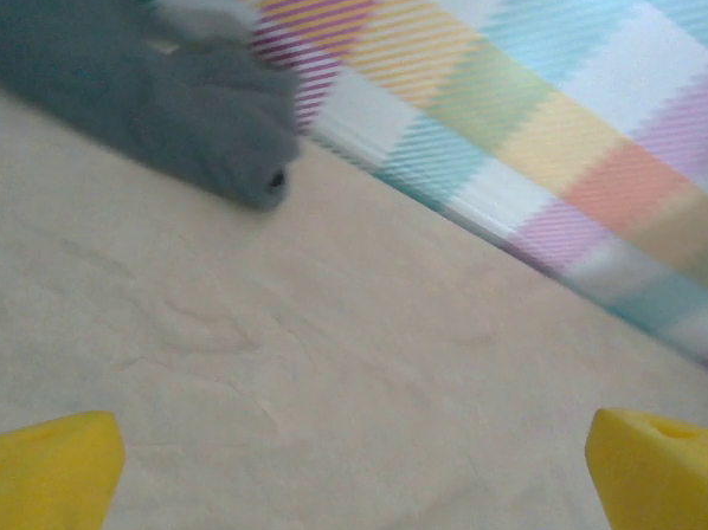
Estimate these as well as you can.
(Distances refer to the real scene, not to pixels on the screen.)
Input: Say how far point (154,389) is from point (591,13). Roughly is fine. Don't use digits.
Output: seventeen inches
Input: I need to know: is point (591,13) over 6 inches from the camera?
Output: yes
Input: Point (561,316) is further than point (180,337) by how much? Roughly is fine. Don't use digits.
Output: eight inches
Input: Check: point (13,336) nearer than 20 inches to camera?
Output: yes
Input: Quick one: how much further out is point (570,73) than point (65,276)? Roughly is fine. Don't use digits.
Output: four inches
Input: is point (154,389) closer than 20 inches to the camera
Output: yes
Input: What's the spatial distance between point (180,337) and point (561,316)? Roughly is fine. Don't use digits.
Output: sixteen inches
